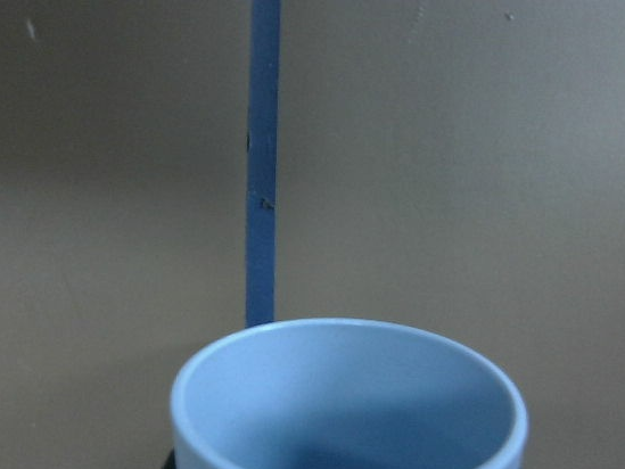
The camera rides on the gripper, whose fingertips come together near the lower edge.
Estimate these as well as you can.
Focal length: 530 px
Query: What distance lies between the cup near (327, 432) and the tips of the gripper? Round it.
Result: 2 centimetres.
